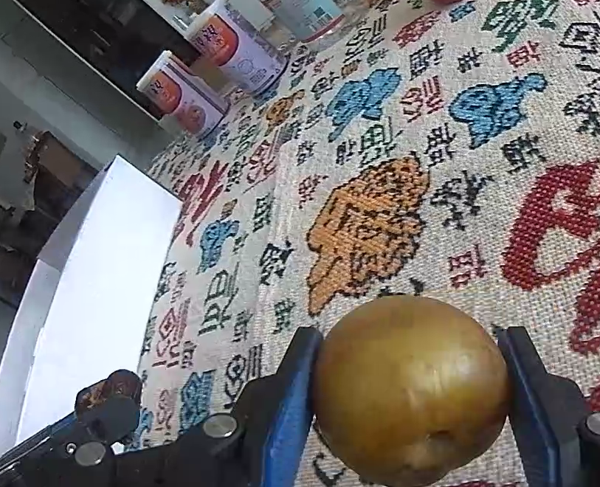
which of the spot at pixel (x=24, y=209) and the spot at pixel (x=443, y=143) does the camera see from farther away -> The spot at pixel (x=24, y=209) is further.
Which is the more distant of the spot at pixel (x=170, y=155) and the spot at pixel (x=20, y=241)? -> Farther: the spot at pixel (x=20, y=241)
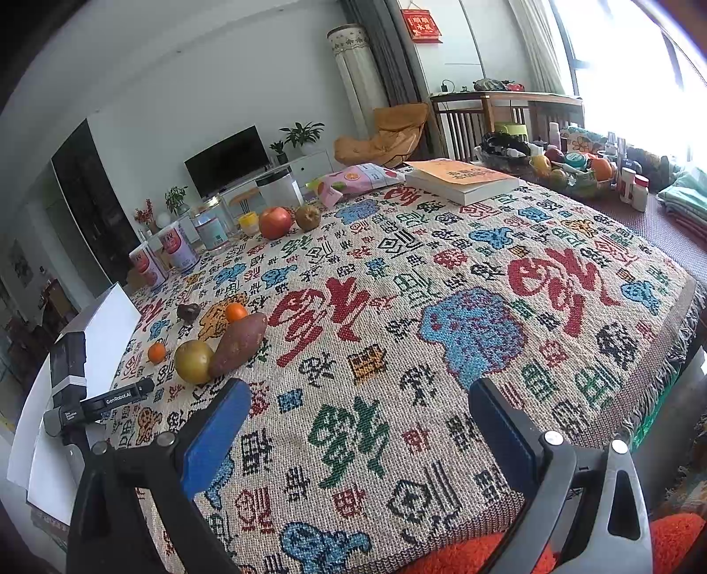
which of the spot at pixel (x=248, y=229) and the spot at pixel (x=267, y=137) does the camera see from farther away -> The spot at pixel (x=267, y=137) is further.
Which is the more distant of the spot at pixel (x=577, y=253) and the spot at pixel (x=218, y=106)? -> Farther: the spot at pixel (x=218, y=106)
